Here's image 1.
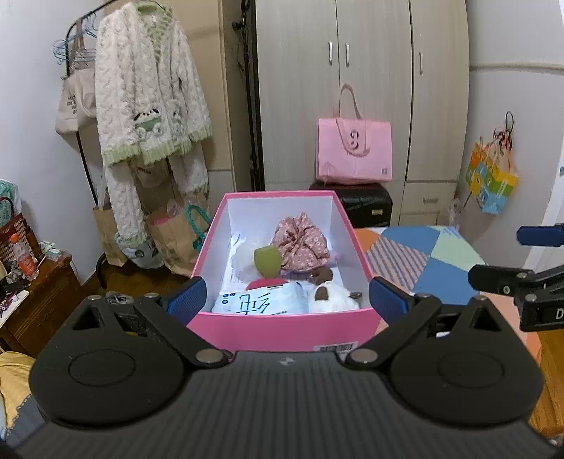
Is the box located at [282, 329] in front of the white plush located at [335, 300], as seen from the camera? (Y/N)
Y
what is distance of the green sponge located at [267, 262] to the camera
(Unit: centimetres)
About 38.0 centimetres.
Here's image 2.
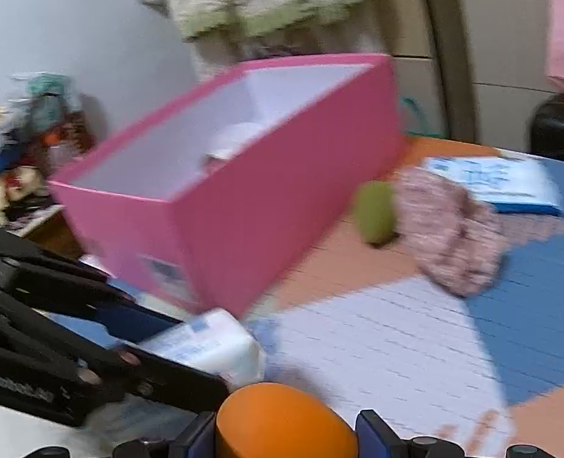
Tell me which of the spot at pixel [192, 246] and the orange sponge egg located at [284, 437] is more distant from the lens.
The spot at pixel [192, 246] is more distant.
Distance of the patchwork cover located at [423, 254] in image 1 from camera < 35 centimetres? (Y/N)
N
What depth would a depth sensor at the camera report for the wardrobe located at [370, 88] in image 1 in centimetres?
It's roughly 99.9 centimetres from the lens.
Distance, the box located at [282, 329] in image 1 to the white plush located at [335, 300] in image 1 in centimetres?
About 8.7 centimetres, straight-line.
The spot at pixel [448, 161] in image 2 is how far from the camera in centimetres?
Looks like 39.3 centimetres.
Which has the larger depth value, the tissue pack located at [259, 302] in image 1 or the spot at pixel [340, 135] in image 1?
That would be the spot at pixel [340, 135] in image 1.
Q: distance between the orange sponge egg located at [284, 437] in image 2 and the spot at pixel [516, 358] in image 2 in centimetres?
Approximately 17.1 centimetres.
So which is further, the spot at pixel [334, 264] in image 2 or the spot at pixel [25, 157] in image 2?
The spot at pixel [25, 157] in image 2 lies farther out.
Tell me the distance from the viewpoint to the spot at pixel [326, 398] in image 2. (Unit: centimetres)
24.3 centimetres.
